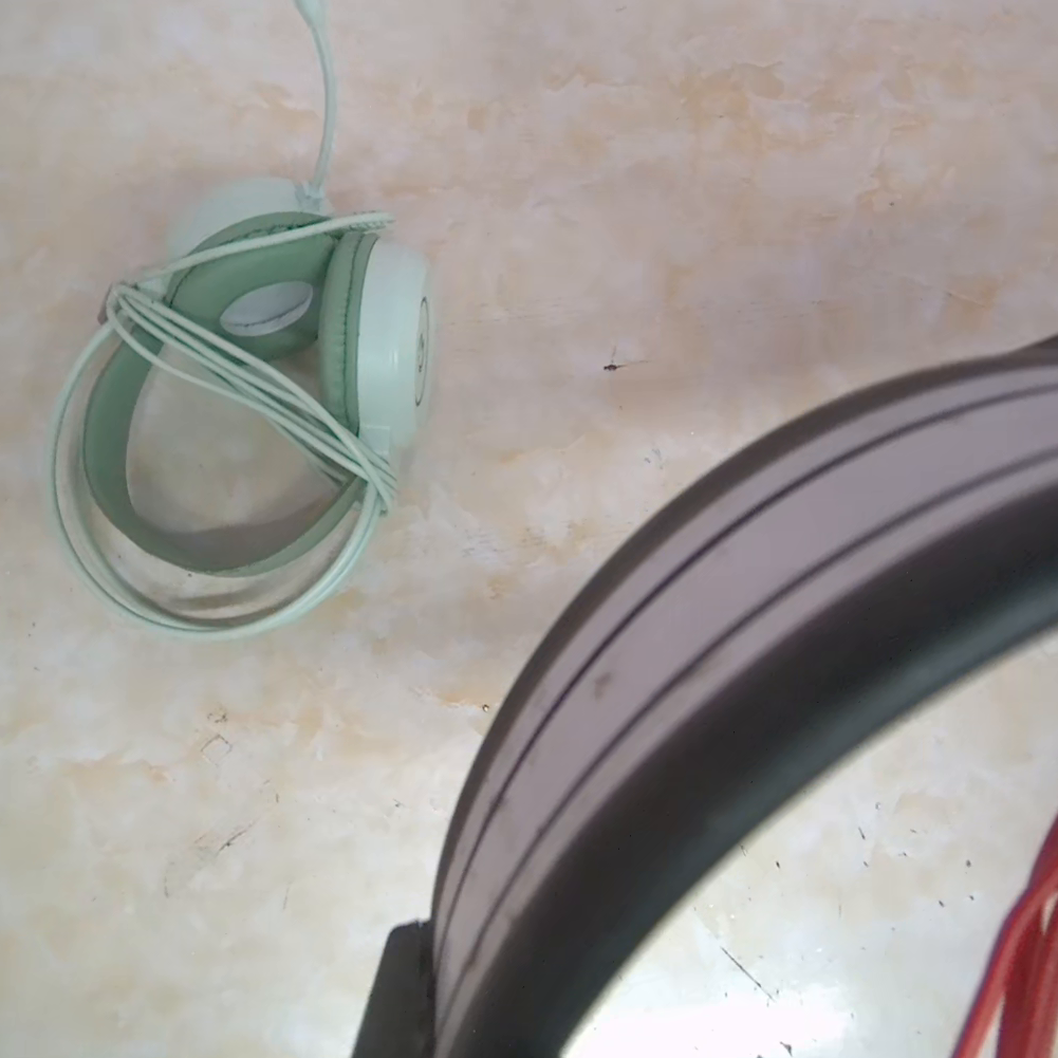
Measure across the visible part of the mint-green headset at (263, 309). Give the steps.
True size ≈ 13.2 cm
Edges: (168, 261), (426, 392)
Size in pixels = √((426 - 168)² + (392 - 261)²) = 289 px
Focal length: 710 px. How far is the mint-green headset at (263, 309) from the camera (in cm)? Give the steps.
Depth = focal length × true size / size in pixels = 710 × 13.2 / 289 = 32.4 cm
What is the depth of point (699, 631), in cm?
6.1
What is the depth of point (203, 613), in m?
0.386
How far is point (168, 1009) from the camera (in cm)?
34.4
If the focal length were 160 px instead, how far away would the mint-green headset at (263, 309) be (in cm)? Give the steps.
Depth = focal length × true size / size in pixels = 160 × 13.2 / 289 = 7.3 cm
